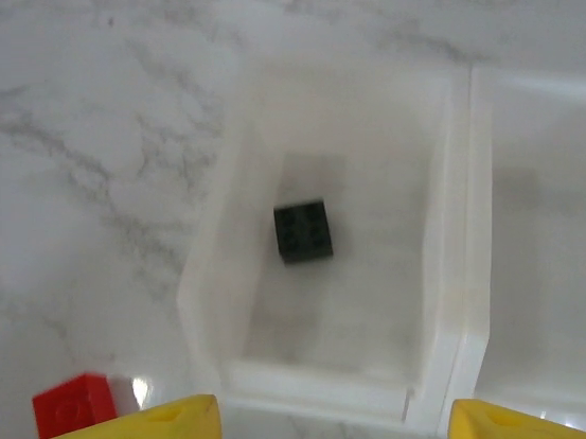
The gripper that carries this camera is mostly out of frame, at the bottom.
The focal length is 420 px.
Operator: Work out how much the end effector should move sideways and vertically to point at the marble at x=112, y=89.
[A] right 7.0 inches; down 2.2 inches
[B] left 7.0 inches; up 2.2 inches
[C] right 7.0 inches; up 2.2 inches
[D] left 7.0 inches; down 2.2 inches
Robot: B
Operator: The marble at x=112, y=89: how far in front of the fingers, along the direction the hand points?
[A] 110.7 inches
[B] 24.0 inches
[C] 51.5 inches
[D] 11.1 inches
Robot: D
